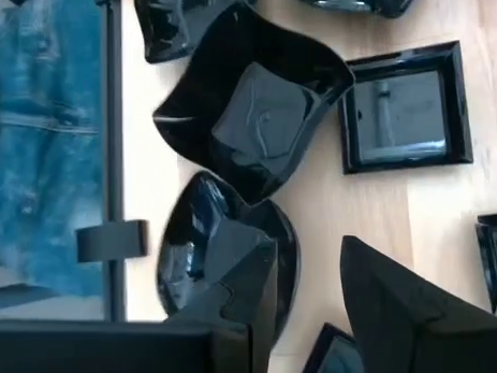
**Going sideways, which direction moves the gripper toward the glossy black dish at (403,108): right or left?**
right

**what's the camera-frame offset from the glossy black wavy-edged plate at (217,228) to the glossy black dish at (403,108) (left/right, up/down, forward/back)? Use millimetres.**
105 to the right, 68 up and 20 back

